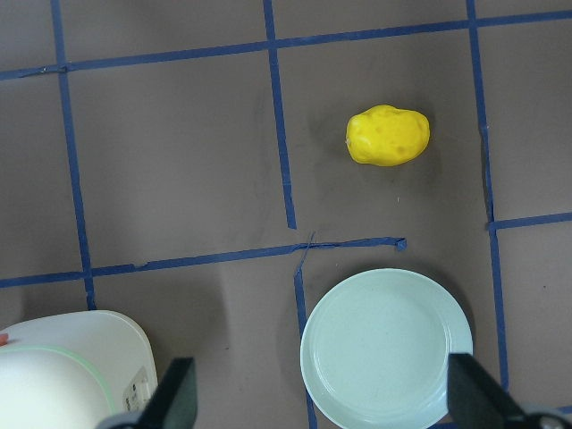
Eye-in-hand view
How far is the surface at (47,364) from where the picture was taken in cm? Format: JSON
=> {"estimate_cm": 32.4}
What's the camera's distance to the surface at (398,106) in cm? Format: JSON
=> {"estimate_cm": 48.6}
Can you tell how far the surface at (53,355) is from the camera in cm? Format: JSON
=> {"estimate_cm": 33.1}
Straight-line distance, the surface at (398,106) to the surface at (146,367) in cm? Format: JSON
=> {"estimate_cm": 40.5}
